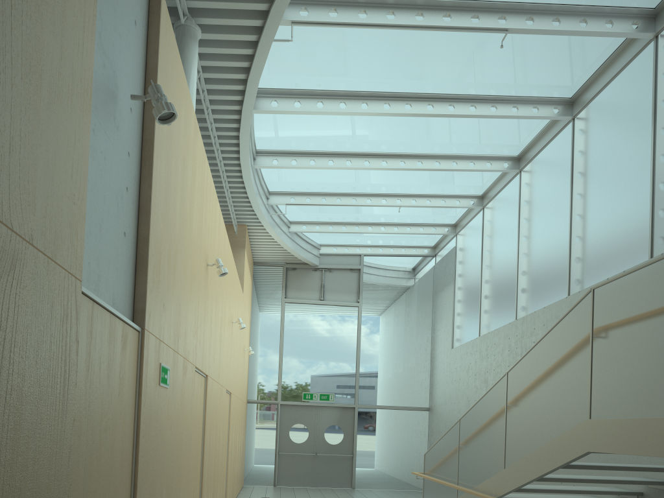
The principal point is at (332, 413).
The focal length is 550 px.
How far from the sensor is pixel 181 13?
4.83m

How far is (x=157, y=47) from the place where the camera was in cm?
331

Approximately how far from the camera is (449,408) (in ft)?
41.6

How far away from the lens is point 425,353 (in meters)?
14.4

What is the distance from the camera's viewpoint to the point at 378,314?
14314 millimetres

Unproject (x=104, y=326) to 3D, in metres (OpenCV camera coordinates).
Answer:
(-1.08, -0.41, 2.61)

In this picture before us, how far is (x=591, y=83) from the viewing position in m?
7.24

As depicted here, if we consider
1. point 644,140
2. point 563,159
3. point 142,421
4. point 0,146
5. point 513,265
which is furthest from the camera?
point 513,265

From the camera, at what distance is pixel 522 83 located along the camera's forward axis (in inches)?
284

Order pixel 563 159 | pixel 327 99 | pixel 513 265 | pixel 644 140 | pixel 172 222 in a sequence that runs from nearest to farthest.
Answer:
pixel 172 222, pixel 644 140, pixel 327 99, pixel 563 159, pixel 513 265

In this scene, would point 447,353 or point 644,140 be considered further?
point 447,353

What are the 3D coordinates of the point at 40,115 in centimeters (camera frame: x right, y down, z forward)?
(-94, -97, 178)

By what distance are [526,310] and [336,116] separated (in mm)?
4168

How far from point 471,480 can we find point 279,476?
26.2 feet

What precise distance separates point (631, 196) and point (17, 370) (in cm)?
683

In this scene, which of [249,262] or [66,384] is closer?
[66,384]

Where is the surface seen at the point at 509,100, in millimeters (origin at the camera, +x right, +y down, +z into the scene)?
(2445, -4316, 7594)

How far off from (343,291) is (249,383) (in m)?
3.41

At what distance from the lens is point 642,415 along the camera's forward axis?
357 cm

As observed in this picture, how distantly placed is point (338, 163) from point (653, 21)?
15.1 ft

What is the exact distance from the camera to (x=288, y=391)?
46.1 ft

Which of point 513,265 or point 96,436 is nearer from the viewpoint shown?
point 96,436

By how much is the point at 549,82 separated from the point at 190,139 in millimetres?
5282
